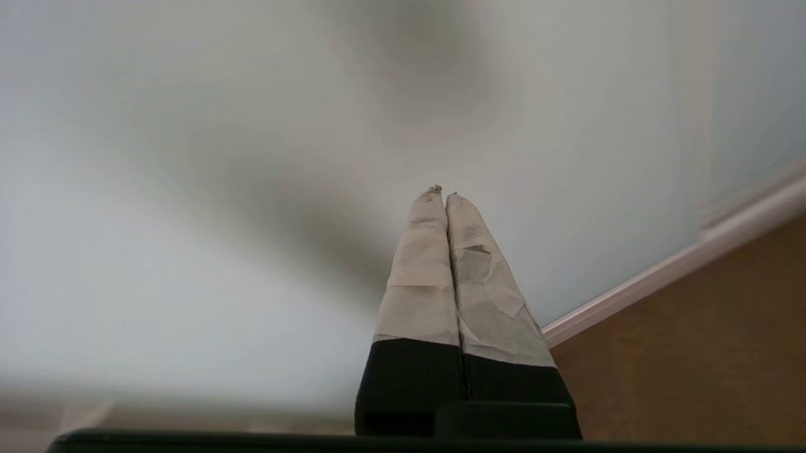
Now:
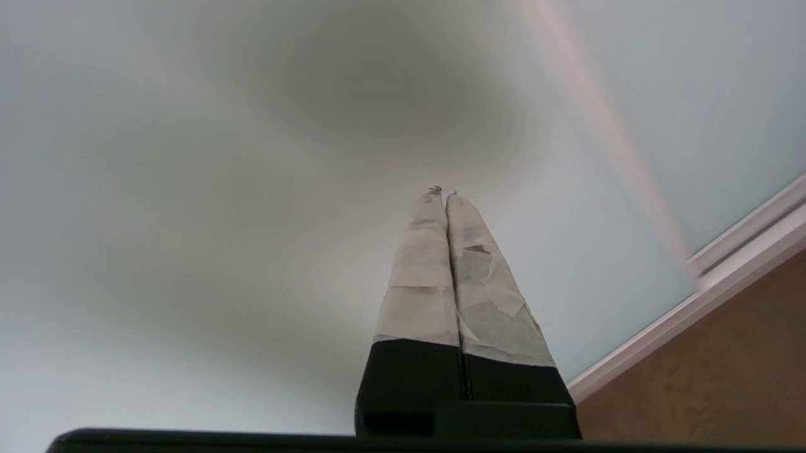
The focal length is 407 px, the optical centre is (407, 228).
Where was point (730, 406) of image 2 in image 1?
[666, 357]
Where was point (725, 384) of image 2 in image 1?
[665, 340]
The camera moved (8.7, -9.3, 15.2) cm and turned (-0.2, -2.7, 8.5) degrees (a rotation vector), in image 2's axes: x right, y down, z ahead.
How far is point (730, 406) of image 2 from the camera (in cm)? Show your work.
In image 1: (666, 357)
Lens distortion: small
Corrected for the turn = (666, 357) rotated by (0.2, 2.7, -8.5) degrees = (710, 317)
Disparity in y = 317 - 406 = -89 px
Pixels from centre = 317 - 228 = 89 px
Depth = (focal length × move down - pixels from centre × move ahead) / disparity = (407 × (-9.3) - 89 × 15.2) / (-89) = (-3785.1 - 1352.8) / (-89) = -5137.9 / (-89) = 57.7 cm
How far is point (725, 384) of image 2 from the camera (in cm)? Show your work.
In image 1: (665, 340)
Lens distortion: small
Corrected for the turn = (665, 340) rotated by (0.2, 2.7, -8.5) degrees = (707, 300)
Disparity in y = 300 - 384 = -84 px
Pixels from centre = 300 - 228 = 72 px
Depth = (focal length × move down - pixels from centre × move ahead) / disparity = (407 × (-9.3) - 72 × 15.2) / (-84) = (-3785.1 - 1094.4) / (-84) = -4879.5 / (-84) = 58.1 cm
